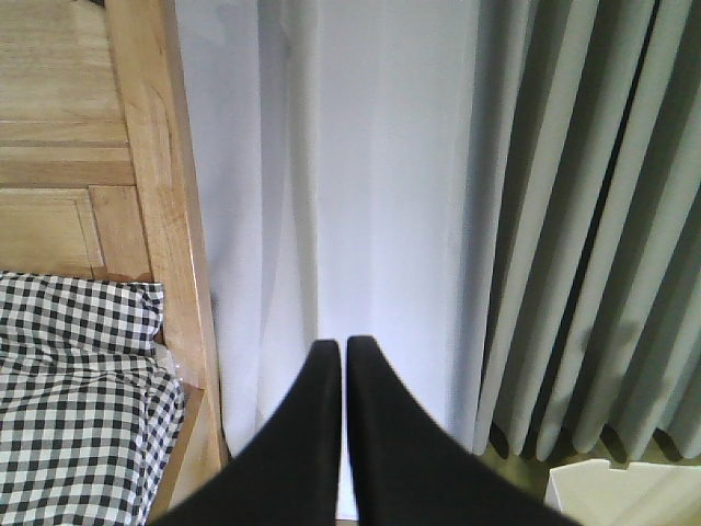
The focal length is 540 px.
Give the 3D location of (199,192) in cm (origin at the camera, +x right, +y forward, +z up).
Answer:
(-21.4, 83.3, 7.2)

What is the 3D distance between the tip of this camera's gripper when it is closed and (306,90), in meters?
0.647

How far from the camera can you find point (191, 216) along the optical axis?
743 millimetres

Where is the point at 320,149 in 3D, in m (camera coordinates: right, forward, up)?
(-0.027, 0.754, 0.125)

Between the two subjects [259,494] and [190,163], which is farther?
[190,163]

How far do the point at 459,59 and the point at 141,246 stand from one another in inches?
19.94

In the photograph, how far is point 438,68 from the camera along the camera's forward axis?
0.754 m

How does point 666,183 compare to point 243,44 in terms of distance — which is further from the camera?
point 666,183

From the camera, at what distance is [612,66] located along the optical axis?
2.727 ft

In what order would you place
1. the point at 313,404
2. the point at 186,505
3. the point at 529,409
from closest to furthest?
the point at 186,505 → the point at 313,404 → the point at 529,409

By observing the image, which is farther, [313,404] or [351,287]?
[351,287]

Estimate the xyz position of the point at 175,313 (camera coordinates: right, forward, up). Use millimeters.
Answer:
(-239, 793, -108)

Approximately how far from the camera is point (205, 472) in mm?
880

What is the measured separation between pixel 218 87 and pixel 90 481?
0.531m

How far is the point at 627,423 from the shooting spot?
1.210m

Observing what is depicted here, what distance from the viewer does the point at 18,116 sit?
2.217 feet

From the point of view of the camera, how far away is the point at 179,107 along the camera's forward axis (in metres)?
0.688

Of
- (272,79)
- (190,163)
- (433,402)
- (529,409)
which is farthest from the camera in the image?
(529,409)

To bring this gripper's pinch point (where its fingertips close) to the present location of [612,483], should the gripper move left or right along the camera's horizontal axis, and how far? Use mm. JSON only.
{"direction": "right", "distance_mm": 339}

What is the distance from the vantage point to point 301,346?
90.2cm

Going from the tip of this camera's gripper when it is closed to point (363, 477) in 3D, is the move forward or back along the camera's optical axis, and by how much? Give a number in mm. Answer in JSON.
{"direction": "back", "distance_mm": 36}

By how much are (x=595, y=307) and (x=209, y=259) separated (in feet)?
2.309

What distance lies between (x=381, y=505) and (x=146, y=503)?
2.199 feet

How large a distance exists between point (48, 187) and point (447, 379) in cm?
67.8

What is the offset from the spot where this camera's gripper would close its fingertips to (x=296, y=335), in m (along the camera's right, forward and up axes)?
(-0.072, 0.778, -0.130)

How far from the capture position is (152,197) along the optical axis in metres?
0.714

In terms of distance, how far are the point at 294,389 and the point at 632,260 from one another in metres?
1.069
